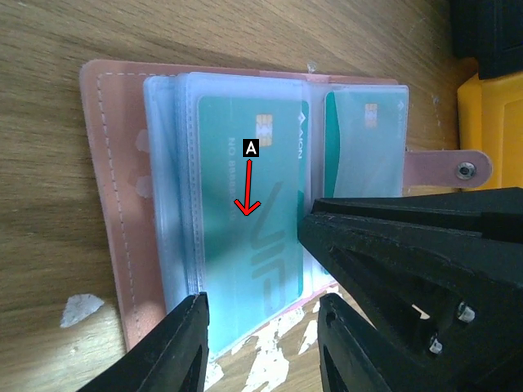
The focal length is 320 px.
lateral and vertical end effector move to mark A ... 0.2 inches left, 0.8 inches up.
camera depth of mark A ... 4.4 inches.
